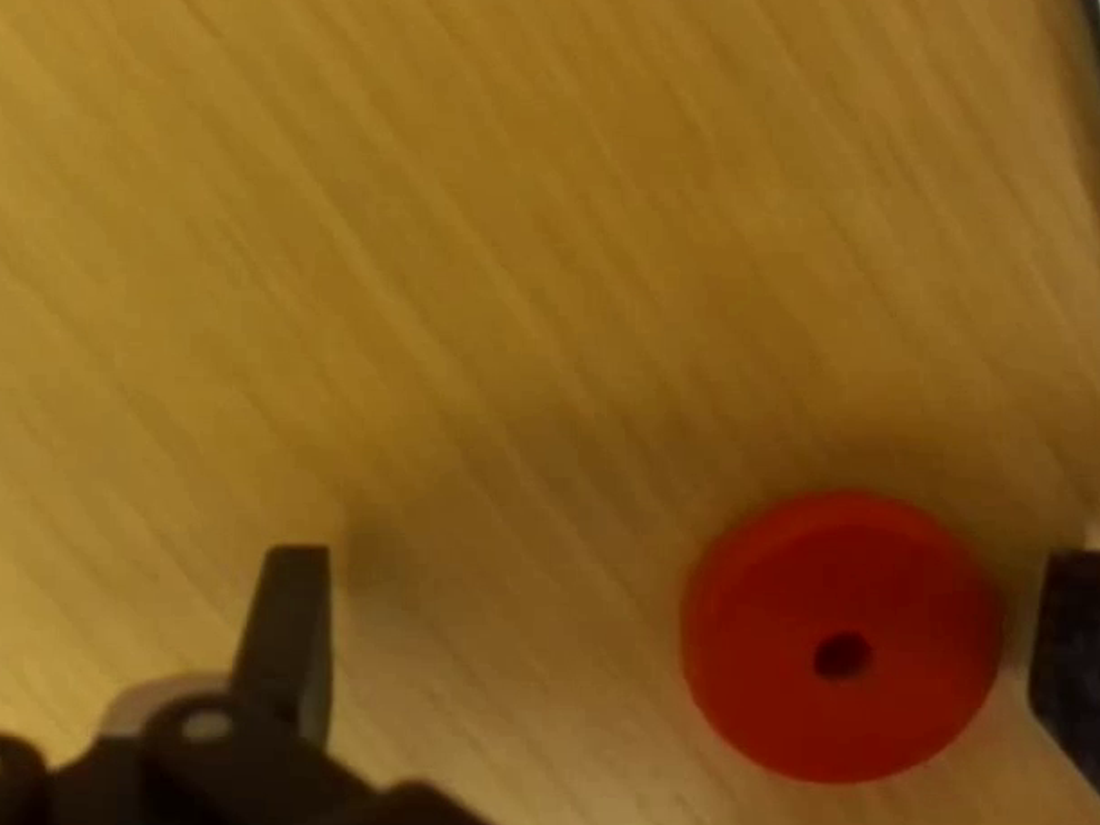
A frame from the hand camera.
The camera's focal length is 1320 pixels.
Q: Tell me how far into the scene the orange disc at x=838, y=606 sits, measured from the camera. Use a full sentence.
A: In camera coordinates, the orange disc at x=838, y=606 has a depth of 0.155 m.
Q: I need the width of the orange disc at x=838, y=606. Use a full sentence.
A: Edge to edge, the orange disc at x=838, y=606 spans 0.037 m.
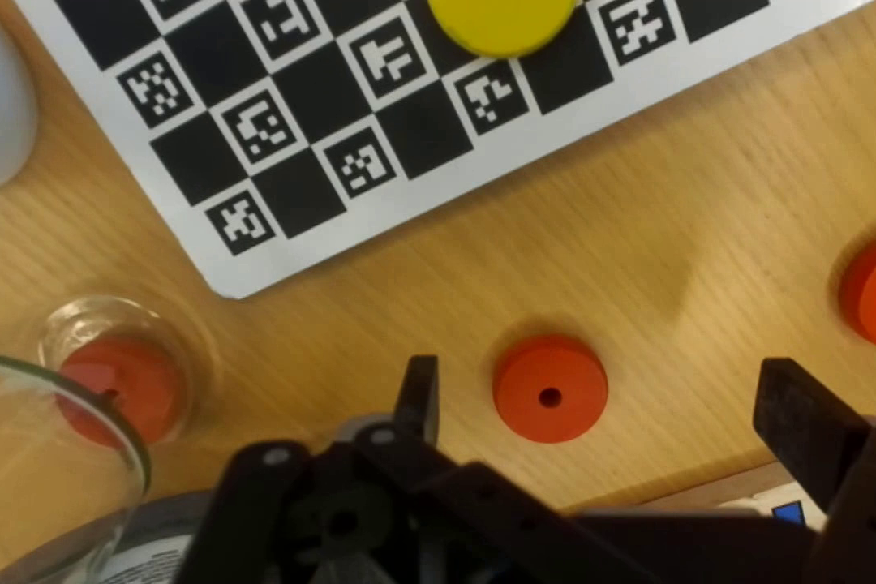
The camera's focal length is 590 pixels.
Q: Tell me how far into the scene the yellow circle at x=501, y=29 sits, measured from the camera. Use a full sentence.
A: In camera coordinates, the yellow circle at x=501, y=29 has a depth of 0.140 m.
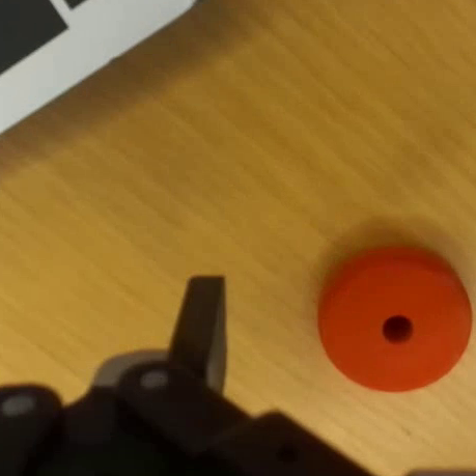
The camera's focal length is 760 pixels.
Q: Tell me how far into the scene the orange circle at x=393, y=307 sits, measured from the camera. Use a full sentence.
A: In camera coordinates, the orange circle at x=393, y=307 has a depth of 0.180 m.
